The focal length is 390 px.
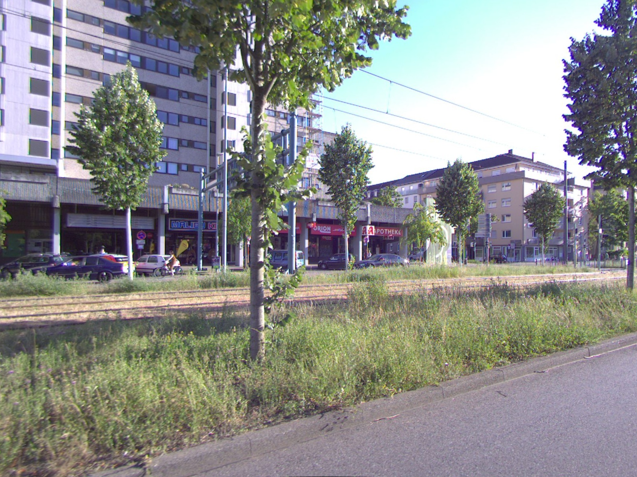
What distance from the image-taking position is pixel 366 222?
43728 mm

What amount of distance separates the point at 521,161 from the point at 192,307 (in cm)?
7429

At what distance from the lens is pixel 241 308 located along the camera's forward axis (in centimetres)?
817

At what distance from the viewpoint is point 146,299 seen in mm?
9884

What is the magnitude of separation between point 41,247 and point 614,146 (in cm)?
4323

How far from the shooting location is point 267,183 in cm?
470

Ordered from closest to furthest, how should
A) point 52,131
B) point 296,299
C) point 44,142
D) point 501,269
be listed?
point 296,299 → point 501,269 → point 44,142 → point 52,131

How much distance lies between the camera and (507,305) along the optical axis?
8121mm

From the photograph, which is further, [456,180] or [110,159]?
[456,180]

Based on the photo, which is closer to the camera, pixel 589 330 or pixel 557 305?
pixel 589 330

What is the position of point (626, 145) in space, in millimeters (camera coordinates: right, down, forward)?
(7499, -2173, 9365)

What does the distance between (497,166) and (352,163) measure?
62483 millimetres

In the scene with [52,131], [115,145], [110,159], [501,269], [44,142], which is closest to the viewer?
[115,145]

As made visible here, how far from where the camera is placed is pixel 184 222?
3533cm

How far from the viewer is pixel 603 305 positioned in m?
8.10

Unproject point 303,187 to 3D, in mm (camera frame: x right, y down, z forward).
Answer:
(-169, -579, 4641)

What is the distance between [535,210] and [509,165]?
147ft

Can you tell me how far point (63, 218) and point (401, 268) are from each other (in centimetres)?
2622

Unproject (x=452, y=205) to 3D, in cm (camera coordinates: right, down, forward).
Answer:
(869, -208, 2517)

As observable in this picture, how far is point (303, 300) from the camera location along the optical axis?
386 inches

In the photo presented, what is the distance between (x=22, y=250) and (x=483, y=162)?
238 feet

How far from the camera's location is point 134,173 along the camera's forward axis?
543 inches

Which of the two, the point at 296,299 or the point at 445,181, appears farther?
the point at 445,181
